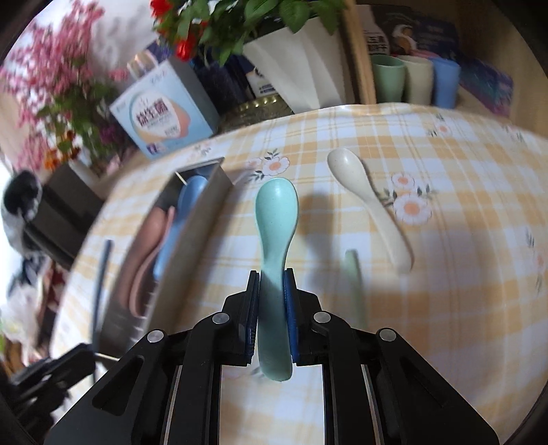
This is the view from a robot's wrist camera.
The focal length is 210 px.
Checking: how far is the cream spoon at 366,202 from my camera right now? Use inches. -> 6.7 inches
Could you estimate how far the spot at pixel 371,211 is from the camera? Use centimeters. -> 16.3 centimeters
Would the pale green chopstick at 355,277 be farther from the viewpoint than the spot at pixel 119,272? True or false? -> false
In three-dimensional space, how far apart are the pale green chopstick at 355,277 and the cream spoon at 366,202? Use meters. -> 0.066 meters
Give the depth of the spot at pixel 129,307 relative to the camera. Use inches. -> 8.1 inches
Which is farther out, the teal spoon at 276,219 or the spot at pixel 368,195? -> the spot at pixel 368,195
